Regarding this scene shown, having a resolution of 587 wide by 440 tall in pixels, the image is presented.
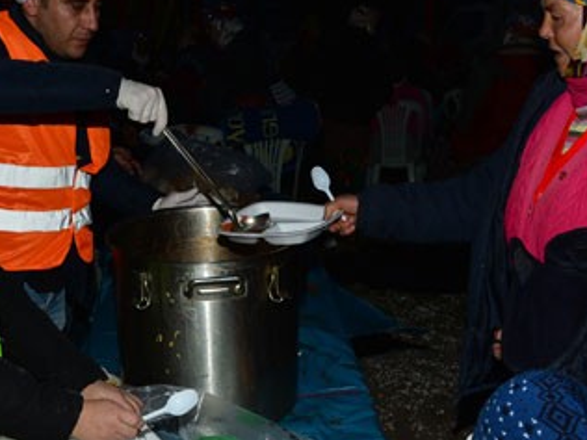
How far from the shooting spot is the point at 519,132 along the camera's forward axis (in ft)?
7.39

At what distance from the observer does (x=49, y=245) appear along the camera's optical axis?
2.74 m

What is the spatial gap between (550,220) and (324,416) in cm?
106

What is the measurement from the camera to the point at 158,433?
2098 millimetres

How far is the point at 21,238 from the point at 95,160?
0.39 metres

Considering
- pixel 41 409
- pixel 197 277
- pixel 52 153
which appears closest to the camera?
pixel 41 409

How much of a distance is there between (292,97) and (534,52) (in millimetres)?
1729

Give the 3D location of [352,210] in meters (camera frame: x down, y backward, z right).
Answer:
(-0.03, -2.60, 0.17)

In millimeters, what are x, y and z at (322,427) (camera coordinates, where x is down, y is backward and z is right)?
(616, -2672, 84)

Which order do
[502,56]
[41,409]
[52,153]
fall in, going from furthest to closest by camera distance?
[502,56]
[52,153]
[41,409]

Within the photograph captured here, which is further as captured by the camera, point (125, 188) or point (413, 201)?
point (125, 188)

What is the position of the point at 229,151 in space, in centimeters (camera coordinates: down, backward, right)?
(-31, -400, -29)

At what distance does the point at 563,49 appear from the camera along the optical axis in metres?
1.99

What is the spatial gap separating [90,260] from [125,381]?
2.12ft

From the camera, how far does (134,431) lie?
5.52ft

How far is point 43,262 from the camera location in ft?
9.02

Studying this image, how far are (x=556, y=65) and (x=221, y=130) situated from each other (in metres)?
4.31

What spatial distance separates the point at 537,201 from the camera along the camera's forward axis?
204 cm

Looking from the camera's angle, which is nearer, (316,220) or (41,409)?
(41,409)

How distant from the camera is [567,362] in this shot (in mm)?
1663

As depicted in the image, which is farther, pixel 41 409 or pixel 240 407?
pixel 240 407

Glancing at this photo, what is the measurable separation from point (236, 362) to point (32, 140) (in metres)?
0.94

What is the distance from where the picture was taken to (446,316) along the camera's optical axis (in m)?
6.04
